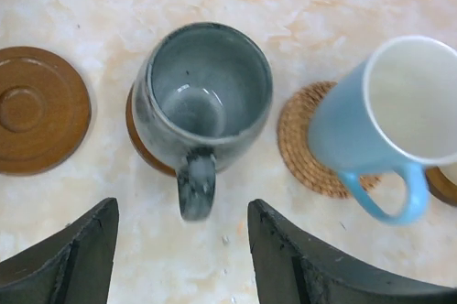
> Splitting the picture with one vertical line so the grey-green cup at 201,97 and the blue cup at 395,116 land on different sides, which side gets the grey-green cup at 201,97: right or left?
left
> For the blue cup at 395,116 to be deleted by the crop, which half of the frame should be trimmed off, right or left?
right
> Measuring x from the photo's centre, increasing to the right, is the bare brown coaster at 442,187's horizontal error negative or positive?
positive
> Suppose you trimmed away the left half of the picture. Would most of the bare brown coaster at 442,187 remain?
yes
